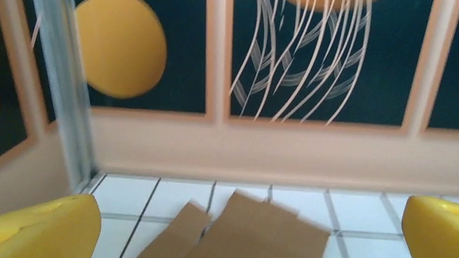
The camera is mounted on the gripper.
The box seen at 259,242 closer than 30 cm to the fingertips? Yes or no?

No

